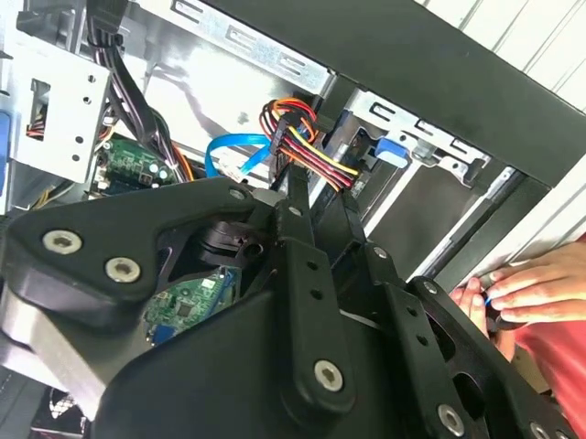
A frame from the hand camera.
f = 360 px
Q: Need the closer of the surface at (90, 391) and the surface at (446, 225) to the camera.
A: The nearer one is the surface at (90, 391).
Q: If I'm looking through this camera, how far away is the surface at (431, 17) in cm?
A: Looks like 14.1 cm.
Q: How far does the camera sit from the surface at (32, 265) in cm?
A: Estimated at 6.3 cm.
